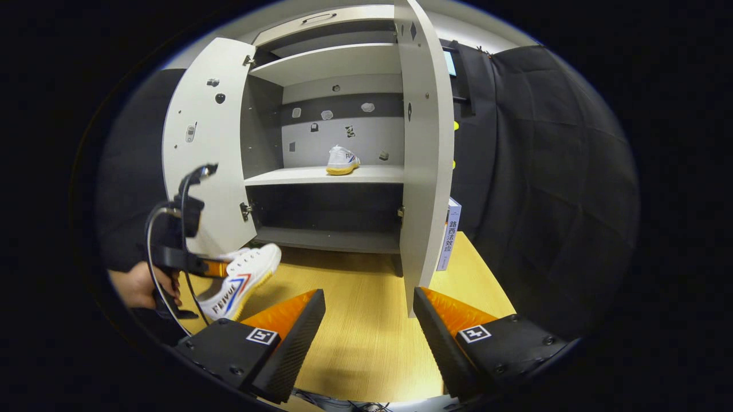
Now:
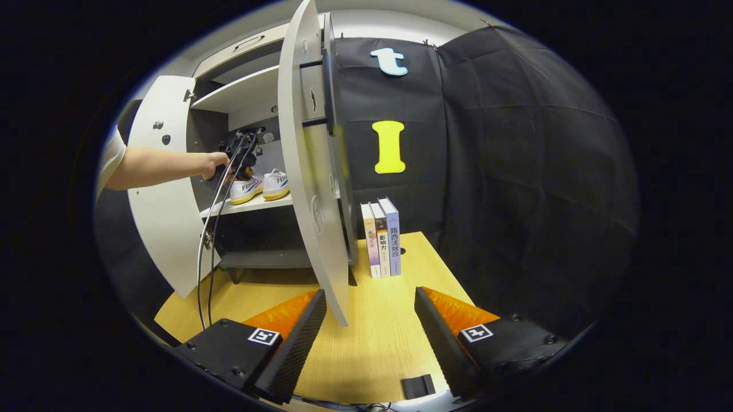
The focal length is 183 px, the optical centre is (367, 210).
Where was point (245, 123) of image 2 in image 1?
[302, 98]
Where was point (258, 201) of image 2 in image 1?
[319, 175]
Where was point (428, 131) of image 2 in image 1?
[480, 135]
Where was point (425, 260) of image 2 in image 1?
[467, 260]
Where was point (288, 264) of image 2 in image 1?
[333, 246]
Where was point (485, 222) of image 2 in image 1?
[522, 231]
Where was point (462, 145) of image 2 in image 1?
[511, 152]
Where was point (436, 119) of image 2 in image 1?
[489, 124]
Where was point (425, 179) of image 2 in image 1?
[470, 181]
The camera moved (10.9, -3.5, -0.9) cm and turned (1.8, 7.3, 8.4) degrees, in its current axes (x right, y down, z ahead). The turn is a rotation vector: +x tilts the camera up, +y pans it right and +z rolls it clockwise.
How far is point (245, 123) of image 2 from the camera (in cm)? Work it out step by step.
In image 1: (302, 98)
Lens distortion: too large to triangulate
Estimated depth ≈ 55.7 cm
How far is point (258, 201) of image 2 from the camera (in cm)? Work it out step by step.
In image 1: (319, 175)
Lens distortion: too large to triangulate
Estimated depth ≈ 43.7 cm
